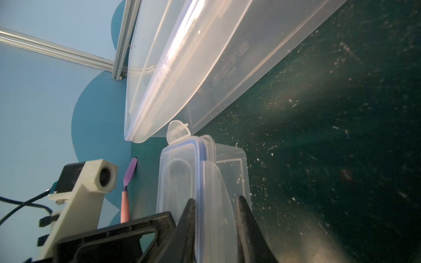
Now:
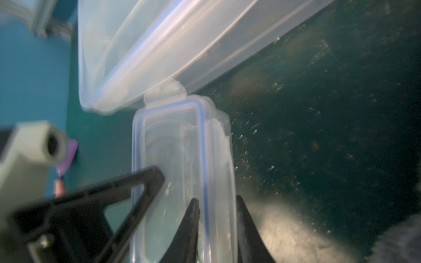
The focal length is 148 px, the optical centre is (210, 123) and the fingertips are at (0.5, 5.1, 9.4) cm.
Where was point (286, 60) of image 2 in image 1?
[300, 72]
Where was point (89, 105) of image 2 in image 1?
[128, 139]
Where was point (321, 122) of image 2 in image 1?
[350, 145]
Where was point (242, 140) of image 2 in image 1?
[259, 164]
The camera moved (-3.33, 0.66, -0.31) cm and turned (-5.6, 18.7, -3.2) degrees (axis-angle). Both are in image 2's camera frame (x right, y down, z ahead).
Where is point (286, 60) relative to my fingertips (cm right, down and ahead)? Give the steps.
In image 1: (300, 72)
Lens distortion: small
With the camera's turn undone = (300, 72) rotated by (5.6, -18.7, 3.2) degrees = (248, 66)
Parallax in x = 248 - 286 = -38 px
Pixels from centre = 248 - 210 = 38 px
Depth = (focal length · move right - pixels from centre · move ahead) / parallax = (148 · (-3.33) - 38 · (-0.31)) / (-38) = (-492.84 - (-11.78)) / (-38) = -481.06 / (-38) = 12.7 cm
Right of the camera ≈ 6.5 cm
Down from the camera ≈ -5.1 cm
From the fingertips = (right, down, depth) - fingertips = (6.5, -5.1, 12.7) - (0.5, 5.1, 9.4) = (6.0, -10.2, 3.3) cm
Is that point where the fingertips would close? no
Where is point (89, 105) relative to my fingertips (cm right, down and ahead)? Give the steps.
In image 1: (128, 139)
Lens distortion: small
With the camera's turn undone = (128, 139) rotated by (5.6, -18.7, 3.2) degrees = (48, 119)
Parallax in x = 48 - 89 = -41 px
Pixels from centre = 48 - 210 = -162 px
Depth = (focal length · move right - pixels from centre · move ahead) / parallax = (148 · (-3.33) - (-162) · (-0.31)) / (-41) = (-492.84 - 50.22) / (-41) = -543.06 / (-41) = 13.2 cm
Right of the camera ≈ -10.9 cm
Down from the camera ≈ -1.5 cm
From the fingertips = (right, down, depth) - fingertips = (-10.9, -1.5, 13.2) - (0.5, 5.1, 9.4) = (-11.4, -6.6, 3.8) cm
Is that point where the fingertips would close? no
